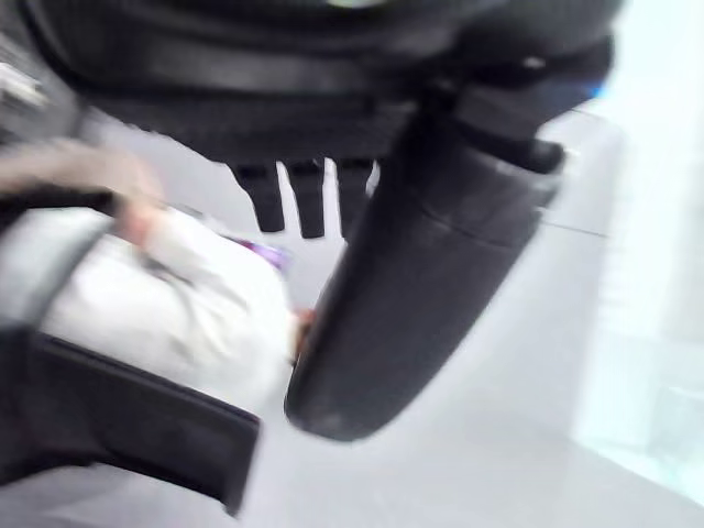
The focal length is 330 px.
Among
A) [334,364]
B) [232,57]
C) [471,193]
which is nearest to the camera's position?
[232,57]

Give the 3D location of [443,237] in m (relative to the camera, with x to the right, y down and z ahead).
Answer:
(0.016, -0.008, 0.068)

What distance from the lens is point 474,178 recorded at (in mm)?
62

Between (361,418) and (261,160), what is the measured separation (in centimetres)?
8.3

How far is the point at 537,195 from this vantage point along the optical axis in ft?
0.20

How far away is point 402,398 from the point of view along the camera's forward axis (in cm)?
10.2

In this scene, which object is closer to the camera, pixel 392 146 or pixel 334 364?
pixel 392 146

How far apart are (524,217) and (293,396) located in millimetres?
89

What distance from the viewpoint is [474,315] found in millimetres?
85

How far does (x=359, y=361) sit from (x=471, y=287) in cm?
3.7

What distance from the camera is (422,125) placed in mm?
62

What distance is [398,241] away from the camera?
0.07 meters

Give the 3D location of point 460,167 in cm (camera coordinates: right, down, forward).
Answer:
(1.7, -2.0, 6.2)

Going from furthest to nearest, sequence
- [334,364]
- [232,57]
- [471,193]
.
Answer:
[334,364]
[471,193]
[232,57]

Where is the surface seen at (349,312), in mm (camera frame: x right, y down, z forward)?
(-5, 9, 85)

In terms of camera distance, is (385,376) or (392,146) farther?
(385,376)

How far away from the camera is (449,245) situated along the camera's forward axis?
0.07m

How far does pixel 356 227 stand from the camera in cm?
7.9

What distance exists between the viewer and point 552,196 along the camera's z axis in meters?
0.06

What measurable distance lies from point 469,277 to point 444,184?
0.081 feet

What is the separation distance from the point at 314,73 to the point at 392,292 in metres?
0.05

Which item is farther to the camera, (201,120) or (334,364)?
(334,364)
